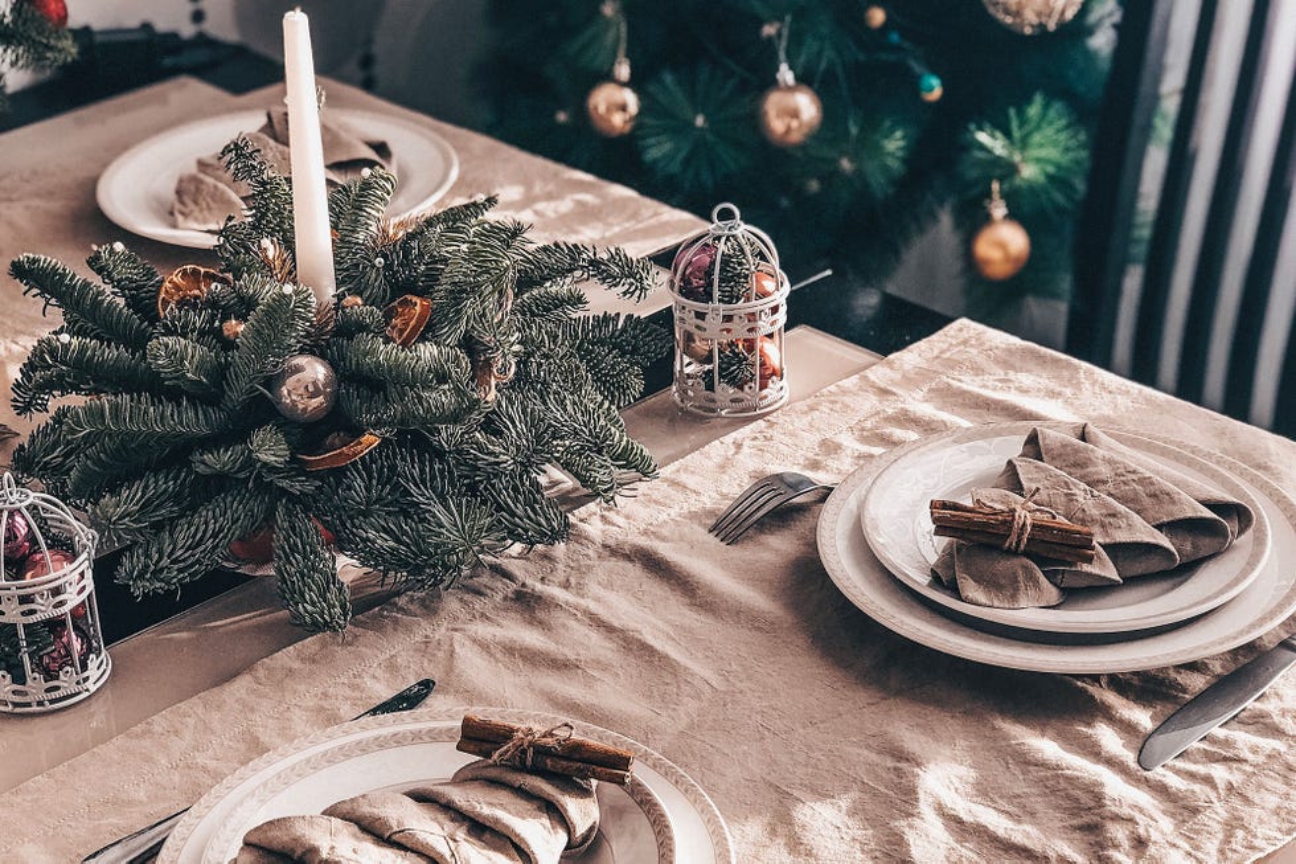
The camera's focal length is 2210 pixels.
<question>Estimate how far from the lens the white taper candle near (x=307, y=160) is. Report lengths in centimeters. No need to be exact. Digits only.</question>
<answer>123</answer>
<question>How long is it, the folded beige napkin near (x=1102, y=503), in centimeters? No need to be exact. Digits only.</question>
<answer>17</answer>
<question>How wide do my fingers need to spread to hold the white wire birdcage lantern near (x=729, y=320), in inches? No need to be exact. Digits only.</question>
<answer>3</answer>
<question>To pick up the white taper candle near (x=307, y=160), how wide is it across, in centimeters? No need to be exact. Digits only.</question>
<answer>2</answer>
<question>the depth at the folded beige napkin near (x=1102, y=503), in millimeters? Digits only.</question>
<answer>1215</answer>
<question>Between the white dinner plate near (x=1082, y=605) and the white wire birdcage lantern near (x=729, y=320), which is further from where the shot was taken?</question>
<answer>white wire birdcage lantern</answer>
